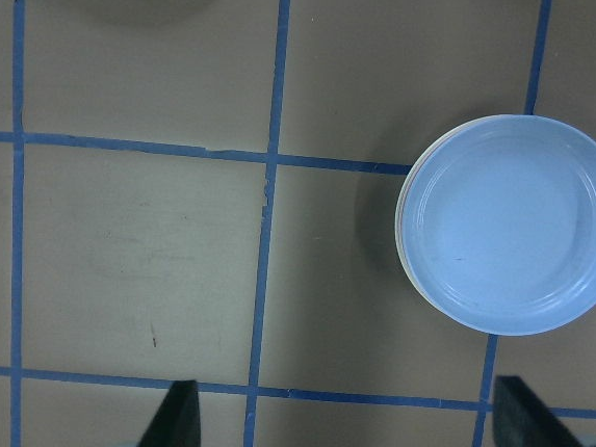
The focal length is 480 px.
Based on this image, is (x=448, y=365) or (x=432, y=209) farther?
(x=448, y=365)

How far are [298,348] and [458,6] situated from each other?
367 millimetres

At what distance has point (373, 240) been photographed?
48.1 cm

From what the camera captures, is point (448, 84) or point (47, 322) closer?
point (448, 84)

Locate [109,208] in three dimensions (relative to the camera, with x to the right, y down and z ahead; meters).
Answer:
(-0.183, -0.015, 0.473)

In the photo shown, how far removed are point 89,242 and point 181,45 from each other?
0.691 feet

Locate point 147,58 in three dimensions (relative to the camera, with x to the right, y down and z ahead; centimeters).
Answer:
(-14.1, -15.4, 45.0)

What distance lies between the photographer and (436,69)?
454 millimetres

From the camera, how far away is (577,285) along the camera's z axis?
469 millimetres

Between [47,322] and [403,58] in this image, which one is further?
[47,322]

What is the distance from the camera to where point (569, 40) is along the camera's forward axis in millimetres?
450

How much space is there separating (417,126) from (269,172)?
14.9cm

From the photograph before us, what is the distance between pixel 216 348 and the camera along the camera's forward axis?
1.631ft

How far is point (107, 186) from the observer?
1.539 ft

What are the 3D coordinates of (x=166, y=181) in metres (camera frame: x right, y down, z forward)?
(-0.127, -0.041, 0.469)

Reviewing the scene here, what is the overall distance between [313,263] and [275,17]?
23.8 centimetres

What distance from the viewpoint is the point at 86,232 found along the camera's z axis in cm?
47.7

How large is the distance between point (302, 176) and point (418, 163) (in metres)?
0.111

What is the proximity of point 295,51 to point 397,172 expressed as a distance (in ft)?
0.494

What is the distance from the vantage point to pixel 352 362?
1.640 ft

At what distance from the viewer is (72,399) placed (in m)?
0.505
